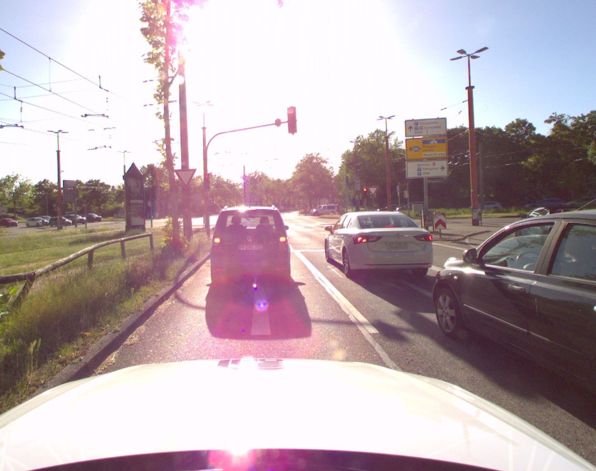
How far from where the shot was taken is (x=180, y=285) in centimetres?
781

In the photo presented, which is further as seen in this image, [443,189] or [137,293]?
[443,189]

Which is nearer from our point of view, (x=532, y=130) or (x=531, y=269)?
(x=531, y=269)

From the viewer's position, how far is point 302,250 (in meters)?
14.9

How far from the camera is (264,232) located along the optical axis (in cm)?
808

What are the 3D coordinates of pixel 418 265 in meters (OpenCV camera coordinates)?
(2.36, 0.59, 8.58)

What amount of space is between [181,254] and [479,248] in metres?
9.24

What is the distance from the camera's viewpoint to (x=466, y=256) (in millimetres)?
4546

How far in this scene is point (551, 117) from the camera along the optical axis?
68.4 m

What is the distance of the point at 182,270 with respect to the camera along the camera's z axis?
9.19 metres

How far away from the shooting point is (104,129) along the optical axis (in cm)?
2063

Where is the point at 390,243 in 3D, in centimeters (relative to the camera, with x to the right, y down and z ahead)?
(184, 15, 862)

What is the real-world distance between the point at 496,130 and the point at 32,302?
3200 inches

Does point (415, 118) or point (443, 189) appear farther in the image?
point (443, 189)

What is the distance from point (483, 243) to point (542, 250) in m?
0.94

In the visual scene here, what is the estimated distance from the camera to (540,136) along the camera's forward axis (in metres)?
70.1

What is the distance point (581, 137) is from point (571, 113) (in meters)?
3.98

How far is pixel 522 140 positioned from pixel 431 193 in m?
15.6

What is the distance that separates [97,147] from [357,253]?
18139 mm

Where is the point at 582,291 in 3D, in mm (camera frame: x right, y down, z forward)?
(1968, 378, 3146)

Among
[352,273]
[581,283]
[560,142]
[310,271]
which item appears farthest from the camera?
[560,142]

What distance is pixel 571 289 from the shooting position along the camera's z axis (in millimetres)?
3181

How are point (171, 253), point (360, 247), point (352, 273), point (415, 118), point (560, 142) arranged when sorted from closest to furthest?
point (360, 247) < point (352, 273) < point (171, 253) < point (415, 118) < point (560, 142)
